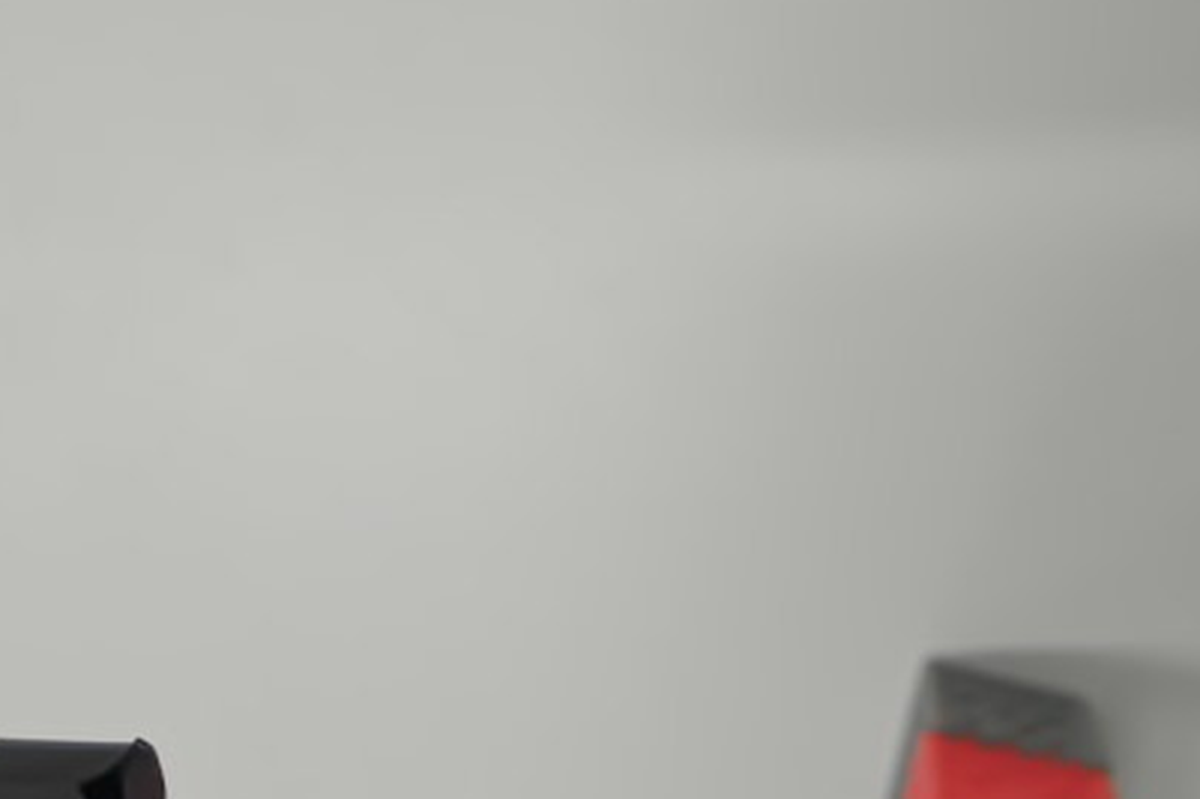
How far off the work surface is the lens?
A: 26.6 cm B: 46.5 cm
B: 46.5 cm
